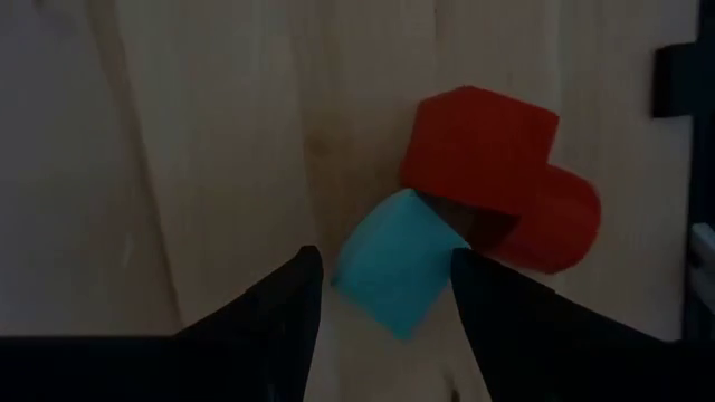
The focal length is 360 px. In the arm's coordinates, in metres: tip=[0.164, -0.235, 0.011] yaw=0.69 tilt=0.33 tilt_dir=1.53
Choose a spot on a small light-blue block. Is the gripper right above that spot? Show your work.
Small light-blue block: at (393, 260)
Spot straight below the gripper: (393, 268)
Offset right in the image ~ -0.002 m
Offset up in the image ~ 0.004 m
Image right, in the arm's axes = (cos(yaw), sin(yaw)) = (cos(0.69), sin(0.69)) = (0.771, 0.637)
Image up, in the arm's axes = (-sin(yaw), cos(yaw)) = (-0.637, 0.771)
Move = offset right * image right + offset up * image up = -0.002 * (0.771, 0.637) + 0.004 * (-0.637, 0.771) = (-0.004, 0.002) m
Goal = tip + move = (0.164, -0.235) + (-0.004, 0.002) = (0.160, -0.233) m
Distance to move = sqrt((-0.004)**2 + 0.002**2) = 0.004 m
Lined up (within 0.02 m)? 0.004 < 0.02, so yes
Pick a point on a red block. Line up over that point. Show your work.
Red block: at (480, 150)
Spot straight below the gripper: (393, 268)
Offset right in the image ~ 0.020 m
Offset up in the image ~ 0.035 m
Image right, in the arm's axes = (cos(yaw), sin(yaw)) = (cos(0.69), sin(0.69)) = (0.771, 0.637)
Image up, in the arm's axes = (-sin(yaw), cos(yaw)) = (-0.637, 0.771)
Move = offset right * image right + offset up * image up = 0.020 * (0.771, 0.637) + 0.035 * (-0.637, 0.771) = (-0.007, 0.040) m
Goal = tip + move = (0.164, -0.235) + (-0.007, 0.040) = (0.157, -0.195) m
Distance to move = sqrt((-0.007)**2 + 0.040**2) = 0.041 m
Lined up before moving (within 0.02 m)? 0.041 >= 0.02, so no
